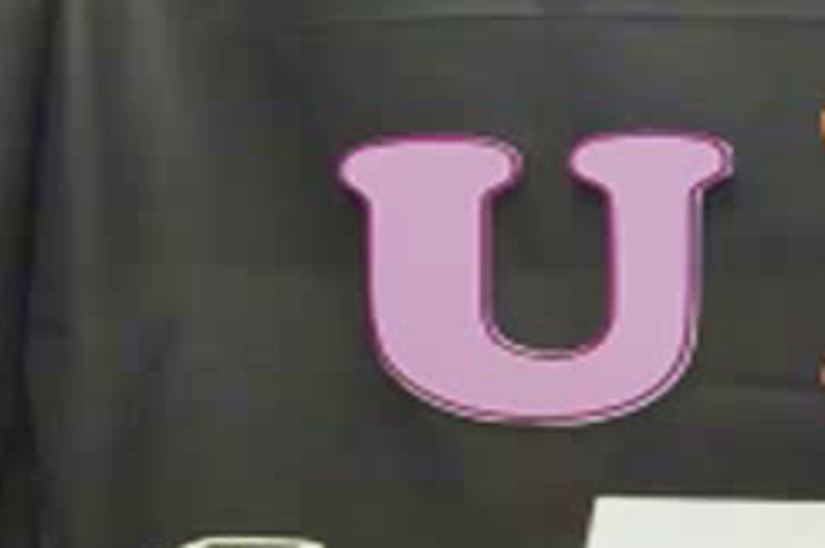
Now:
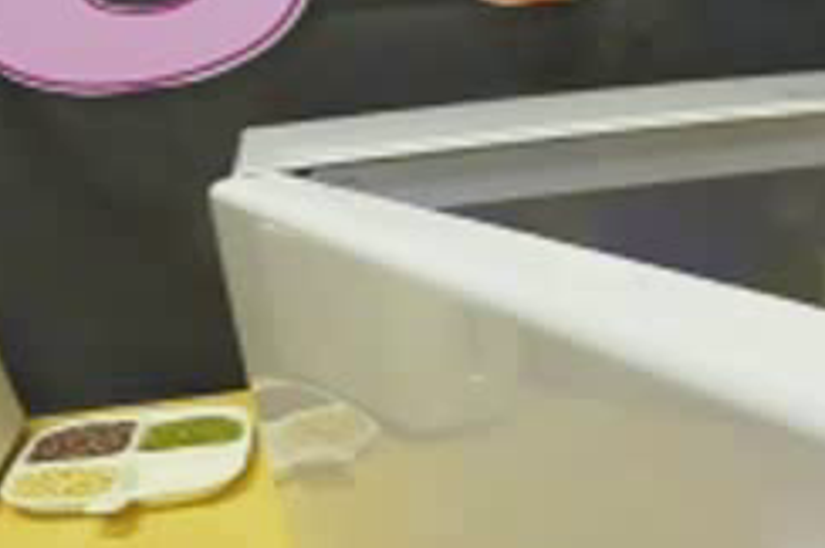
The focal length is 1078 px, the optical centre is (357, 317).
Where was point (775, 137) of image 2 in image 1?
out of view
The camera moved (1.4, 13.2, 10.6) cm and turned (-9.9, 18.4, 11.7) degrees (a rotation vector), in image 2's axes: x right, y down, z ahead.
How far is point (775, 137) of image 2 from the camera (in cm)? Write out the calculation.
Same point in image 1: out of view, so can't triangulate
Depth by eye ≈ 41.9 cm
